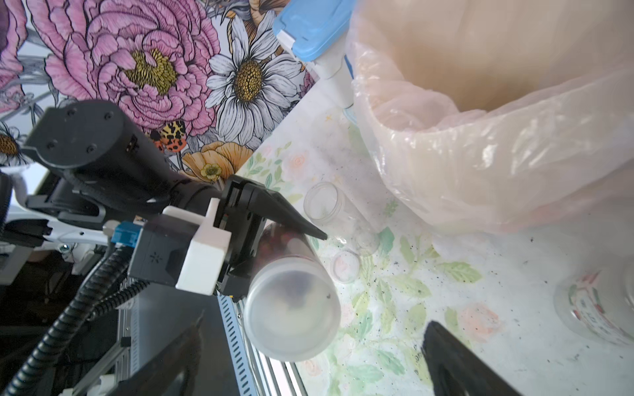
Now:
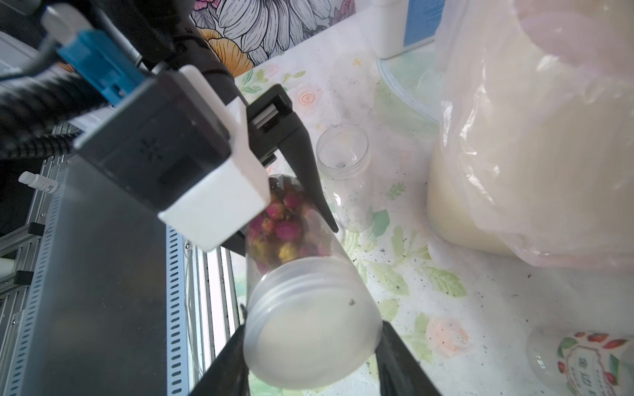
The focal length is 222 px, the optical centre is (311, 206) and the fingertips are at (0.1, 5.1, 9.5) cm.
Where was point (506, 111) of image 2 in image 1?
[394, 153]
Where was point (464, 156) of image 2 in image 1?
[388, 183]
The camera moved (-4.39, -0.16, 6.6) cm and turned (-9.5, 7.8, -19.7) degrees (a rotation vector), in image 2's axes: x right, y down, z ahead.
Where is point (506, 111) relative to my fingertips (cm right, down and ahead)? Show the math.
In image 1: (394, 153)
Lens distortion: small
With the camera's turn undone = (394, 153) rotated by (9.5, -7.8, 19.7) degrees = (383, 143)
Parallax in x = 383 − 506 = -123 px
Pixels from centre = 383 − 311 = 72 px
Depth = (focal length × move right − pixels from centre × move ahead) ÷ parallax = (222 × (-4.39) − 72 × 6.6) ÷ (-123) = (-974.58 − 475.2) ÷ (-123) = -1449.78 ÷ (-123) = 11.8 cm
Right of the camera ≈ 10.4 cm
Down from the camera ≈ -4.8 cm
From the fingertips = (right, down, depth) − fingertips = (10.4, -4.8, 11.8) − (0.1, 5.1, 9.5) = (10.3, -9.9, 2.3) cm
Between the fingers? no
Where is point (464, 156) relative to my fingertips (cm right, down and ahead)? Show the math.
In image 1: (388, 183)
Lens distortion: small
With the camera's turn undone = (388, 183) rotated by (9.5, -7.8, 19.7) degrees = (367, 169)
Parallax in x = 367 − 464 = -97 px
Pixels from centre = 367 − 311 = 56 px
Depth = (focal length × move right − pixels from centre × move ahead) ÷ parallax = (222 × (-4.39) − 56 × 6.6) ÷ (-97) = (-974.58 − 369.6) ÷ (-97) = -1344.18 ÷ (-97) = 13.9 cm
Right of the camera ≈ 9.6 cm
Down from the camera ≈ -2.9 cm
From the fingertips = (right, down, depth) − fingertips = (9.6, -2.9, 13.9) − (0.1, 5.1, 9.5) = (9.5, -8.0, 4.4) cm
Between the fingers? no
